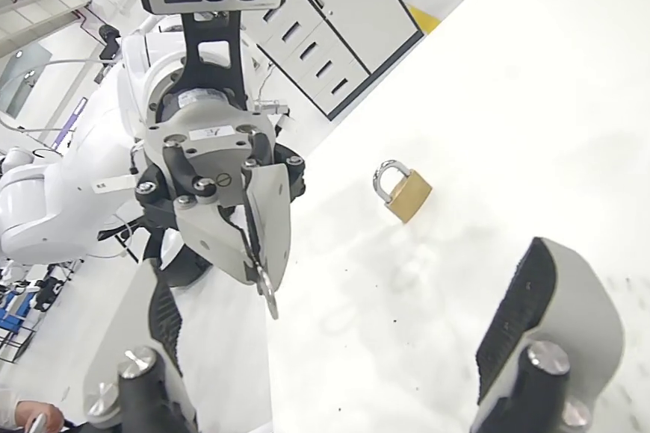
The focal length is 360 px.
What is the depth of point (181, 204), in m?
0.179
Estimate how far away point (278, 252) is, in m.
0.167
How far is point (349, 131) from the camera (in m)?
0.540
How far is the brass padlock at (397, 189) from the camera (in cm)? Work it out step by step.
Physical span ≈ 4.3 cm
Edge pixels: (384, 204), (415, 170)
Span in pixels = √((415 − 384)² + (204 − 170)²) = 46 px
Distance from the camera = focal length × physical span ÷ span in pixels = 360 × 4.3 ÷ 46 = 33.7 cm
